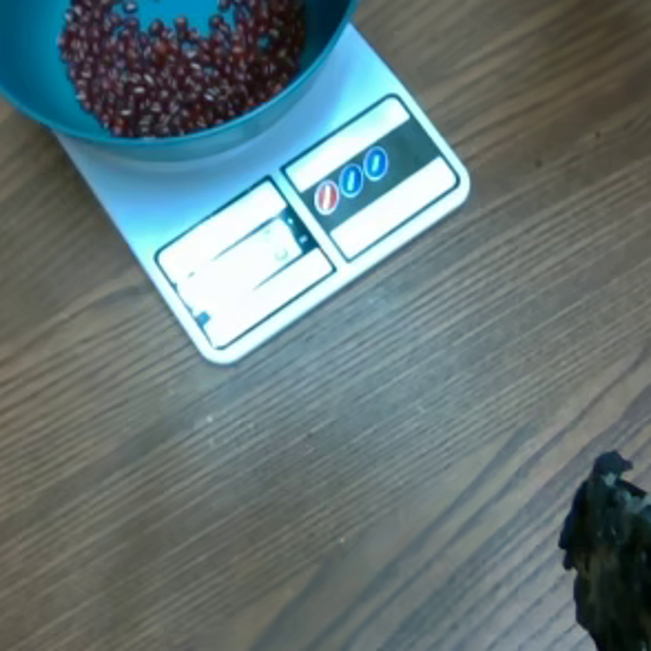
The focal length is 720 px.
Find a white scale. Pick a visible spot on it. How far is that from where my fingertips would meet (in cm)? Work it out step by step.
Where the fingertips would meet: at (230, 508), depth ≈ 9.5 cm
White scale: at (262, 222), depth ≈ 34.3 cm
Ahead = object depth − fingertip depth = 34.3 − 9.5 = 24.8 cm
Right of the fingertips ≈ 1.3 cm
Down from the fingertips ≈ -4.9 cm
Straight-line distance = √(ahead² + right² + down²) = √(24.8² + 1.3² + (-4.9)²) = 25.3 cm
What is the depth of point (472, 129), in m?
0.36
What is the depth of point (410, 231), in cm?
34.1
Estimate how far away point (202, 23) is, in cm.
34.7
